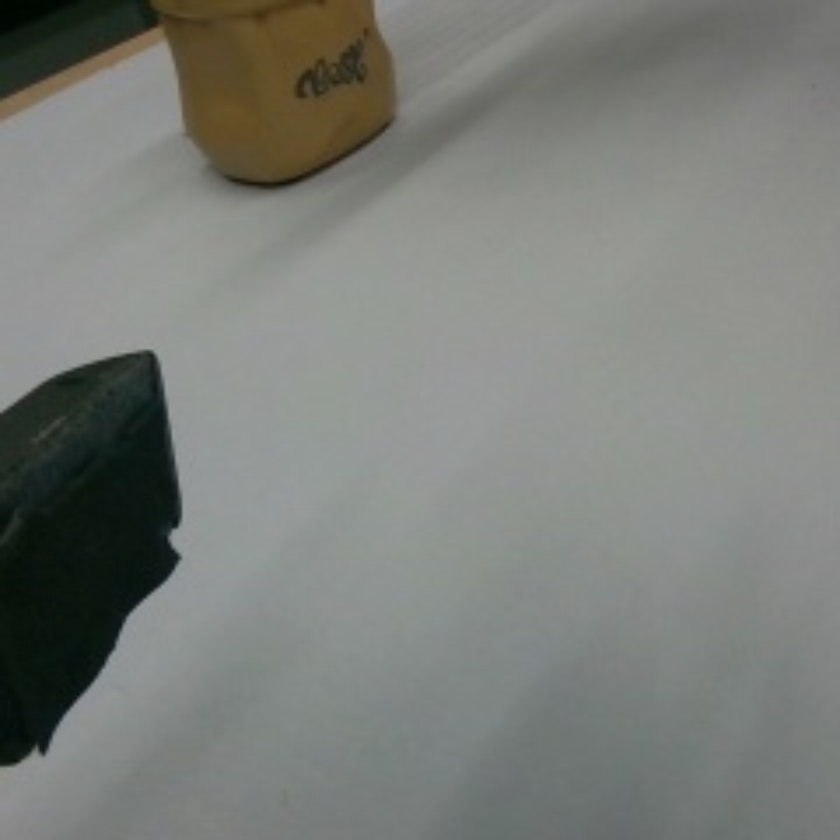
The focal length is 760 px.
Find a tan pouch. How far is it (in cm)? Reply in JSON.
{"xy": [285, 64], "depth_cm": 26.0}
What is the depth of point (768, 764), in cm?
12.4
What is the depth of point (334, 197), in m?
0.278
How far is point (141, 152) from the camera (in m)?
0.334
